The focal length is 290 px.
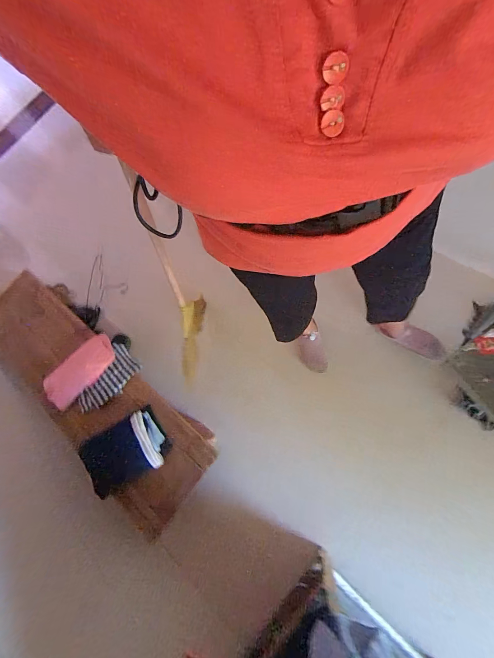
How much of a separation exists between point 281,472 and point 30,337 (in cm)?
115.8

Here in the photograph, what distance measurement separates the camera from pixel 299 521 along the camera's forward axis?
3.495 feet

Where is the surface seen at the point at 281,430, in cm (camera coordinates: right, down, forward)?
(14.6, 43.1, 124.1)

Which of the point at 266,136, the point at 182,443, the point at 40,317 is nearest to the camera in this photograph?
the point at 266,136

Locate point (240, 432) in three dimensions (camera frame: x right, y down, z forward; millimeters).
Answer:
(-25, 432, 1223)

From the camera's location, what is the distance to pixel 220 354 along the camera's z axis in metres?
1.32

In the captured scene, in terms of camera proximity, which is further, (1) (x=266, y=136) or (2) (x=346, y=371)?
(2) (x=346, y=371)

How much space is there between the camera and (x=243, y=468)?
115.2 centimetres

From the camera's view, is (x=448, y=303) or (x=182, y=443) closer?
(x=182, y=443)

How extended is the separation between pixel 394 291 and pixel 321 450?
0.76m

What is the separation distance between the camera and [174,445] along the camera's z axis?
1.02 metres

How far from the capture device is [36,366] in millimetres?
1163

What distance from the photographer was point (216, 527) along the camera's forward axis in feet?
3.35

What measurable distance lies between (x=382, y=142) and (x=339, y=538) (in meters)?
1.25

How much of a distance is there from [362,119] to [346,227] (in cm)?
12.6

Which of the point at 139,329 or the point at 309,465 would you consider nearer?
the point at 309,465

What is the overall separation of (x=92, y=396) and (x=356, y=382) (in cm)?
106.7

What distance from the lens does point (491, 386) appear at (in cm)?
89.1

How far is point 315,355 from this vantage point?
1.18 meters

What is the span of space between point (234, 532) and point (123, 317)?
1.03 meters

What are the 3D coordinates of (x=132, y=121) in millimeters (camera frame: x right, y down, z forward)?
(-69, -125, 177)

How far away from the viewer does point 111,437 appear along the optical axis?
1022mm

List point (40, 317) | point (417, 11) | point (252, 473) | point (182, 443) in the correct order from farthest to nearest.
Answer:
point (40, 317) > point (252, 473) > point (182, 443) > point (417, 11)
